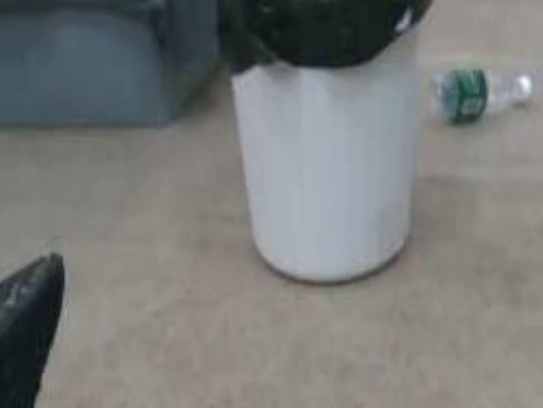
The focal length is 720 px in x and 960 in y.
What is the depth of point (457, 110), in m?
1.13
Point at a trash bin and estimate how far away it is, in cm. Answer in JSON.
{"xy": [322, 9], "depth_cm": 69.0}
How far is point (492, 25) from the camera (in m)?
1.49
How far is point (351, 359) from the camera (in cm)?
72.9
